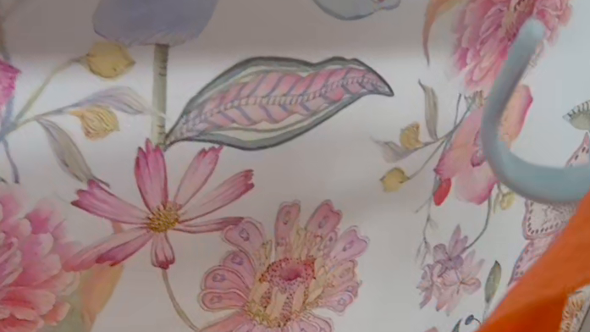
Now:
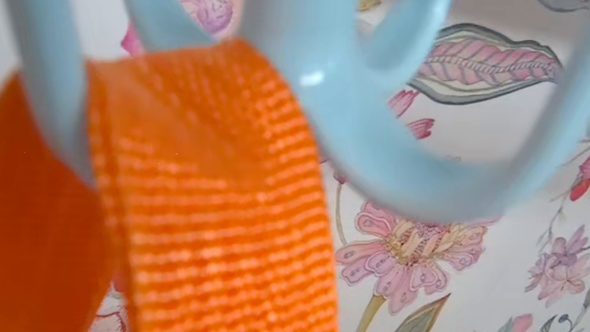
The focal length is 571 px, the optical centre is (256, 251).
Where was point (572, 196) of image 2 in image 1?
[436, 200]
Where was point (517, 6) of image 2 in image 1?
[305, 25]
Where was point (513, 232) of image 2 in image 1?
[386, 256]
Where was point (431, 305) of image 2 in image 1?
out of view
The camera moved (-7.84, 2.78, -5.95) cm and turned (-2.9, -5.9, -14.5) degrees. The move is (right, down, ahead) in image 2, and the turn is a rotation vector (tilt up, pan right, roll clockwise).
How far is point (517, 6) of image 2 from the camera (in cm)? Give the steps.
Same point in image 1: (305, 25)
Lens distortion: small, but non-square pixels can throw off triangulation
Depth by eye: about 36.7 cm
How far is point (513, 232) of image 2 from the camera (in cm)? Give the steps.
Same point in image 1: (386, 256)
Lens distortion: small
Without the rotation = (386, 256) rotated by (2.9, 5.9, 14.5) degrees = (447, 268)
Disparity in x = 447 - 513 = -66 px
Pixels from centre = 447 - 256 = 191 px
Depth = (focal length * move right - pixels from centre * move ahead) / disparity = (571 * (-7.84) - 191 * (-5.95)) / (-66) = (-4476.64 - (-1136.45)) / (-66) = -3340.19 / (-66) = 50.6 cm
